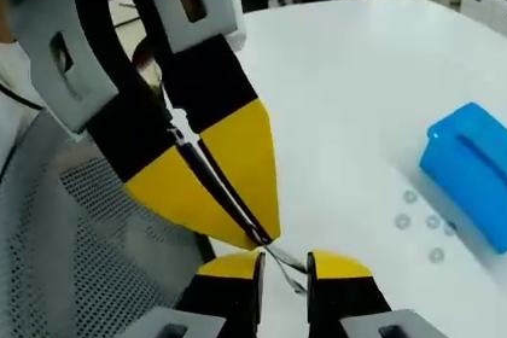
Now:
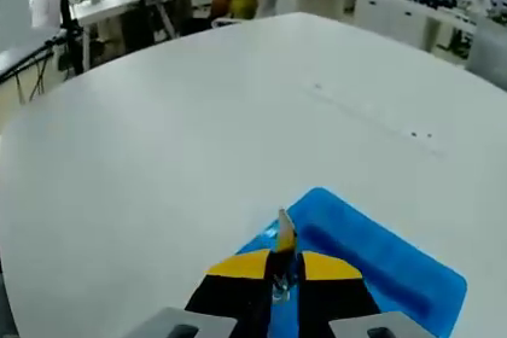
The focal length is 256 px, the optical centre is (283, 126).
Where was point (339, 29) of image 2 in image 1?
[457, 17]
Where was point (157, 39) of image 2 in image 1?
[272, 5]
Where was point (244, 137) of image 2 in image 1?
[406, 76]
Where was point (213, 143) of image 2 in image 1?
[384, 76]
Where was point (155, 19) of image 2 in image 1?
out of view
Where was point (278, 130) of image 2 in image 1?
[429, 78]
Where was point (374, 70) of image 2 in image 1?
[488, 54]
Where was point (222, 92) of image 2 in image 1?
[380, 45]
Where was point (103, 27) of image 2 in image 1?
out of view
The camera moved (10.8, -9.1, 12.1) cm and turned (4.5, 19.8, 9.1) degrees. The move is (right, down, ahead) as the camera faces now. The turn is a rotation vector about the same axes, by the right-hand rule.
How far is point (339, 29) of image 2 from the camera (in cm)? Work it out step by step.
Same point in image 1: (457, 17)
Lens distortion: too large to triangulate
Depth by eye ≈ 87.9 cm
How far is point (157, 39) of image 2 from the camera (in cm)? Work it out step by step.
Same point in image 1: (272, 5)
Lens distortion: too large to triangulate
Depth by eye ≈ 223.3 cm
